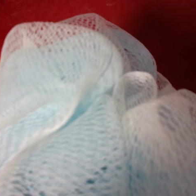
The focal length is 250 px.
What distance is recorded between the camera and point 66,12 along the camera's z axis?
0.641 ft

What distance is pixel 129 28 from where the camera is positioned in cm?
20.0

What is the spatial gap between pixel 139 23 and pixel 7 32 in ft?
0.35

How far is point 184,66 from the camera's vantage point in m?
0.21

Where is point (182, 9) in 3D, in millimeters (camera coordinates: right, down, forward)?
(64, -68, 194)

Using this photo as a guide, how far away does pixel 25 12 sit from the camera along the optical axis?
19.6 centimetres

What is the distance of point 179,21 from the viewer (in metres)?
0.20

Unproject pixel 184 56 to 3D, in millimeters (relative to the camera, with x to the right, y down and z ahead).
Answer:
(71, -34, 209)

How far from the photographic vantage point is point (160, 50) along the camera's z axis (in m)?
0.21

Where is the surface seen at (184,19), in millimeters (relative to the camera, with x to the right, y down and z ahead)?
(67, -61, 197)

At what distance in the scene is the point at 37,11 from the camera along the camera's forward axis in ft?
0.64

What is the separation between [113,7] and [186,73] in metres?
0.08

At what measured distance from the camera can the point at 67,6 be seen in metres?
0.19

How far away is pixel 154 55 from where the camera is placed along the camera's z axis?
0.21 meters

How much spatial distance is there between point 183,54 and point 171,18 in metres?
0.03
